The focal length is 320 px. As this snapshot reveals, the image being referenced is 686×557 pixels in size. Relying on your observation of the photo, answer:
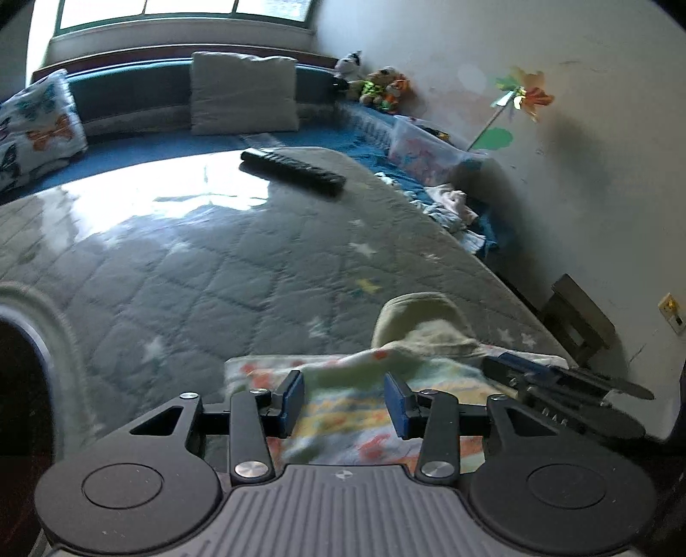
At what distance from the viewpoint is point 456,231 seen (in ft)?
3.711

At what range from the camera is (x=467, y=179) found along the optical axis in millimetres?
1337

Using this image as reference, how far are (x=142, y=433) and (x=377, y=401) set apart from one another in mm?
157

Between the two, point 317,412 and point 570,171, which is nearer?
point 317,412

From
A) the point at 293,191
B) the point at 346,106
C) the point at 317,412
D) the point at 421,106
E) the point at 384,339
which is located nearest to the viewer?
the point at 317,412

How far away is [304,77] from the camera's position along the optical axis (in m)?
1.555

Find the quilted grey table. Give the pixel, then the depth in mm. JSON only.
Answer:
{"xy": [215, 266], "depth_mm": 277}

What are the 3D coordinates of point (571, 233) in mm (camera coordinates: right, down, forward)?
(1000, -295, 1131)

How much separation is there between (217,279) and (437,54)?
1821 mm

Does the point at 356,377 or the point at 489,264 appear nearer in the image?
the point at 356,377

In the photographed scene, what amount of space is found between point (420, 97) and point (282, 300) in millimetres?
1776

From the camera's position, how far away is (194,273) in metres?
0.264

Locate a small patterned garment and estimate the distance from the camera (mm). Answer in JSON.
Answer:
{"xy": [343, 411], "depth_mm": 190}

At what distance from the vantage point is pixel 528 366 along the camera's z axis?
0.218 metres

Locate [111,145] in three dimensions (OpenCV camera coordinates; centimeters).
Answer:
(-112.9, -74.7, 108.0)

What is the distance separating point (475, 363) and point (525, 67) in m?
1.554

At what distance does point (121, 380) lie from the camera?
0.176m

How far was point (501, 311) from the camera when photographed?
35.0 centimetres

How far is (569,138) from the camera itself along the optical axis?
0.993 meters
